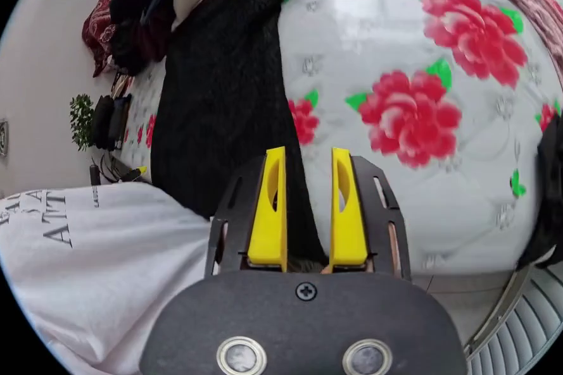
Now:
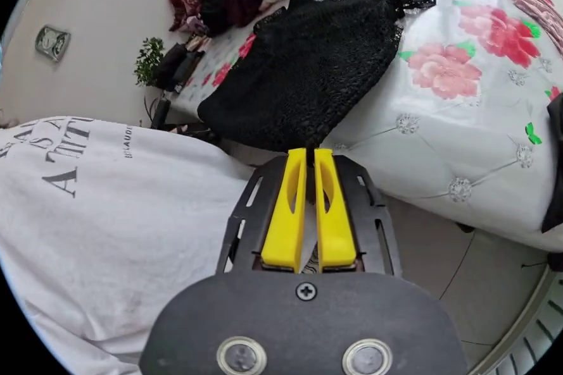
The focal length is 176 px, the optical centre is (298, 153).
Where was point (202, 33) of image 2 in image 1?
[125, 73]
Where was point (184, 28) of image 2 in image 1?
[107, 69]
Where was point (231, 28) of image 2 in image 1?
[149, 64]
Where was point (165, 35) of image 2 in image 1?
[90, 84]
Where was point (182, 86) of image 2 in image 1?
[121, 140]
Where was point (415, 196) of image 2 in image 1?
hidden
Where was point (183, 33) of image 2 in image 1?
[108, 73]
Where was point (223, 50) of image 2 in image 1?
[148, 93]
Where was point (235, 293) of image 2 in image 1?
on the gripper
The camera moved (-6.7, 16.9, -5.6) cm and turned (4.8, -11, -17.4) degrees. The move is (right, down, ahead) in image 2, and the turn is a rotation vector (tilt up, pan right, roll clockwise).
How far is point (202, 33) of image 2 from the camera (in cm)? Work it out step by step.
In image 1: (125, 73)
Lens distortion: too large to triangulate
Depth ≈ 133.1 cm
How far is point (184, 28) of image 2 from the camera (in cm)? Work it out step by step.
In image 1: (107, 69)
Lens distortion: too large to triangulate
Depth ≈ 142.4 cm
